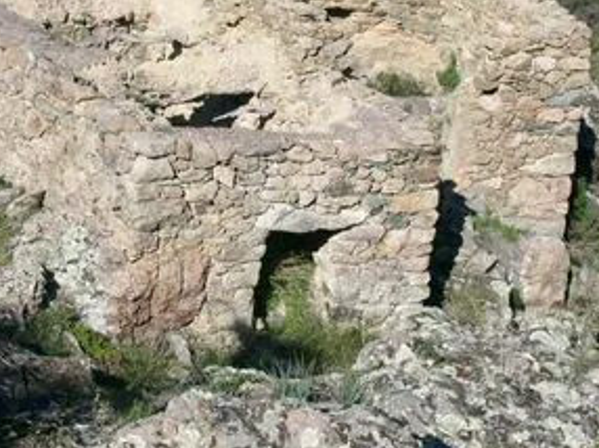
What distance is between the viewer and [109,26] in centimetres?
1285

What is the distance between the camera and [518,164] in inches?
417

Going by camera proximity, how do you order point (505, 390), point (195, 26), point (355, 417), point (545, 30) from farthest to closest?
point (195, 26) → point (545, 30) → point (505, 390) → point (355, 417)

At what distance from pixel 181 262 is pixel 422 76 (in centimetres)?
541

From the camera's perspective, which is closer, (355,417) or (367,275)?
(355,417)

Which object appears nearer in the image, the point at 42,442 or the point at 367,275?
the point at 42,442

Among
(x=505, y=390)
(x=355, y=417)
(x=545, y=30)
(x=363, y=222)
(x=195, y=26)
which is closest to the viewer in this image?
(x=355, y=417)

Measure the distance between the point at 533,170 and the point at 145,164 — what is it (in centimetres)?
419

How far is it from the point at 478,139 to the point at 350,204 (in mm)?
2511

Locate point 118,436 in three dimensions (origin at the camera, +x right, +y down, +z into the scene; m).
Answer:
(-0.97, 1.14, 5.97)

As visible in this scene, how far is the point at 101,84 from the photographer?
9.76m

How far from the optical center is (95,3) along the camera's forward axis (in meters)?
12.9

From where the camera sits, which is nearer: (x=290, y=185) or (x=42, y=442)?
(x=42, y=442)

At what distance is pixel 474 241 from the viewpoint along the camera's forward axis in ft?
33.7

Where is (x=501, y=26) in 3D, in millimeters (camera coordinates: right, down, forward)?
(1934, -1911, 10883)

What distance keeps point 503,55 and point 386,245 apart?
2641mm

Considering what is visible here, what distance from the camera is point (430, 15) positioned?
12.7 meters

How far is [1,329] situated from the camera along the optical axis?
8.71 metres

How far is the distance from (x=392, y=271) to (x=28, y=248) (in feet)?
10.3

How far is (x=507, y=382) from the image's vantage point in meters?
7.34

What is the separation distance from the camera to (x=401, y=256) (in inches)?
345

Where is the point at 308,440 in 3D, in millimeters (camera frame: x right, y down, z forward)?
(43, 1110, 5801)

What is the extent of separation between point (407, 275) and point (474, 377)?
161 centimetres
